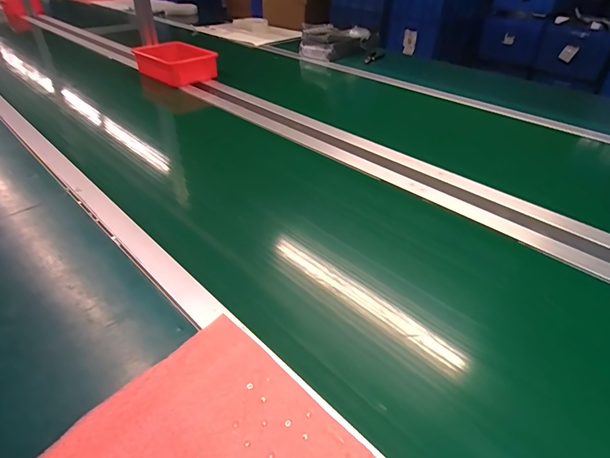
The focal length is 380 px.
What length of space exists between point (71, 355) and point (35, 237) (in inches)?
10.07

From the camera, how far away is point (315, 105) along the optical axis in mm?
1618

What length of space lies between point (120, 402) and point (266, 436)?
0.472 feet

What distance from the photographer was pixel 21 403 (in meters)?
0.373

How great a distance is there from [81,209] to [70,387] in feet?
1.080

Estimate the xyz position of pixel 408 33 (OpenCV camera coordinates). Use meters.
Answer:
(0.700, -1.327, 2.557)

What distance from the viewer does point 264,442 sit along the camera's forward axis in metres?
0.333

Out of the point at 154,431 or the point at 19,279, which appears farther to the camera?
the point at 19,279

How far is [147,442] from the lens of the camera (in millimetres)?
332

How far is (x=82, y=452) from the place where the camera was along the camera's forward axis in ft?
1.064

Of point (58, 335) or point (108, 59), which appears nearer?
point (58, 335)

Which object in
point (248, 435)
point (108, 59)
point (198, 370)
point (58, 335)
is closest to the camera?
point (248, 435)

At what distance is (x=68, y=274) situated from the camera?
1.673 ft

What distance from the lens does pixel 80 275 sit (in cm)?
50.8

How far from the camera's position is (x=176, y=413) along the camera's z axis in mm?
352

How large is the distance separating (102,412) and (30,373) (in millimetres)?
113

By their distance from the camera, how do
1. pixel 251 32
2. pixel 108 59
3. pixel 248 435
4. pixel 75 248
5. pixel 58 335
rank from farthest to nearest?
pixel 251 32 > pixel 108 59 > pixel 75 248 > pixel 58 335 > pixel 248 435

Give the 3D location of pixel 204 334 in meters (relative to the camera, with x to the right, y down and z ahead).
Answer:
(-0.112, 0.117, 0.419)

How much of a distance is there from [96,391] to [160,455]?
0.110m

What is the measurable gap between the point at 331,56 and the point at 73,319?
4.119 ft

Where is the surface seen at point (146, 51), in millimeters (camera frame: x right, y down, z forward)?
(-507, -567, 1201)

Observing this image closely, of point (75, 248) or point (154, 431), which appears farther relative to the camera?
point (75, 248)

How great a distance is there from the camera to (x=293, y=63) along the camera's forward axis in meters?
1.436
